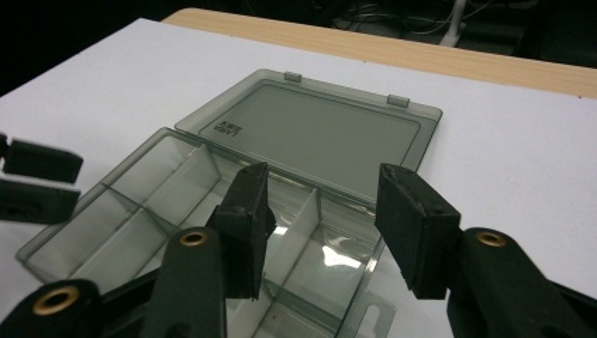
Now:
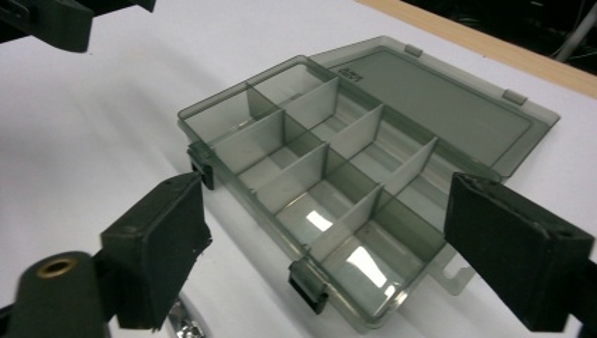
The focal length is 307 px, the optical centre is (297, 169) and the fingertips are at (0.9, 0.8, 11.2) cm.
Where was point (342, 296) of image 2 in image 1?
out of view
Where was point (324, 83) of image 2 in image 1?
[191, 156]
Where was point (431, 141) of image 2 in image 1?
[311, 194]
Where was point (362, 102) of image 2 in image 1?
[242, 159]
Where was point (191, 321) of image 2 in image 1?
out of view
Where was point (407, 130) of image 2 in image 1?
[287, 186]
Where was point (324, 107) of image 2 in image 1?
[204, 177]
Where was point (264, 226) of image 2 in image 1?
out of view
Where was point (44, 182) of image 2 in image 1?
out of view
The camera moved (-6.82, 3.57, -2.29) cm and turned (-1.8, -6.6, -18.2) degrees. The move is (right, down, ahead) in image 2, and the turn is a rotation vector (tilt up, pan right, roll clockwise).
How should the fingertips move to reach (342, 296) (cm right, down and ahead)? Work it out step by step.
In image 1: out of view, so can't triangulate
Estimated depth ≈ 15.2 cm
Right of the camera = (x − centre x) × depth / focal length = (342 − 297) × 15.2 / 307 = 2.2 cm
Down from the camera = (y − centre y) × depth / focal length = (296 − 169) × 15.2 / 307 = 6.3 cm
From the fingertips = (right, down, depth) − fingertips = (2.2, 6.3, 15.2) − (0.9, 0.8, 11.2) = (1.3, 5.5, 4.0) cm
Between the fingers? no
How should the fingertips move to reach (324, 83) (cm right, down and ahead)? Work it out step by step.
In image 1: (191, 156)
Lens distortion: small
Corrected for the turn = (191, 156) rotated by (1.8, 6.6, 18.2) degrees = (239, 121)
Shift in x = 239 − 324 = -85 px
Pixels from centre = 239 − 297 = -58 px
Depth = (focal length × move right − pixels from centre × move ahead) / shift = (307 × (-6.82) − (-58) × (-2.29)) / (-85) = (-2093.74 − 132.82) / (-85) = -2226.56 / (-85) = 26.2 cm
Right of the camera = (x − centre x) × depth / focal length = (324 − 297) × 26.2 / 307 = 2.3 cm
Down from the camera = (y − centre y) × depth / focal length = (83 − 169) × 26.2 / 307 = -7.3 cm
From the fingertips = (right, down, depth) − fingertips = (2.3, -7.3, 26.2) − (0.9, 0.8, 11.2) = (1.4, -8.1, 15.0) cm
Between the fingers? no
